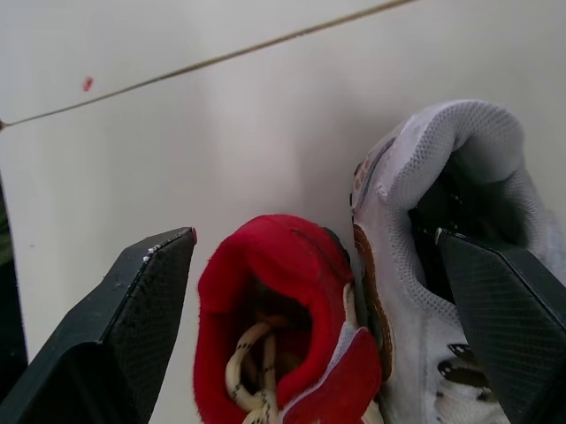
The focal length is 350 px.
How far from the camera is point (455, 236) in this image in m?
0.09

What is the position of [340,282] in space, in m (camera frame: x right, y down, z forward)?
(0.018, 0.023, 0.115)

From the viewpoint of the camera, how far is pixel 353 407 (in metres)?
0.10

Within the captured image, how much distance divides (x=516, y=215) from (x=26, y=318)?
0.21m

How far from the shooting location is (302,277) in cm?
10.8

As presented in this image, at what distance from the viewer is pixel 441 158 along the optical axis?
93 mm

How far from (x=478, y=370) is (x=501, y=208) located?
0.155 ft

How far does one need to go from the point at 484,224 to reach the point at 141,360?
0.335ft

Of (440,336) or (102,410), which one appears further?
(440,336)

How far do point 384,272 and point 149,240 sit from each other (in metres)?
0.07

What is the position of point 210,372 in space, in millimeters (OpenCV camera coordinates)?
(-25, 54, 117)

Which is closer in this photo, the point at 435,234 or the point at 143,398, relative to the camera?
the point at 143,398

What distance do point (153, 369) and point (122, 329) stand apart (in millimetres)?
15

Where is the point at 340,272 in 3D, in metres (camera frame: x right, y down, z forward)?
(0.019, 0.021, 0.118)

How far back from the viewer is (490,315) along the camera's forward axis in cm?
7.4

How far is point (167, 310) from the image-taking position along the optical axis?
3.04 inches

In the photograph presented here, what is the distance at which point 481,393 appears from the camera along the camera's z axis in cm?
8.9

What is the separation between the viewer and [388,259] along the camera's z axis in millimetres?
100

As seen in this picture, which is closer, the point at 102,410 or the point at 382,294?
the point at 102,410

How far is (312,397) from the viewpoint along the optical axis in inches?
3.63

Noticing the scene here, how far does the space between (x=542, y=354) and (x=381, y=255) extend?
0.05 metres
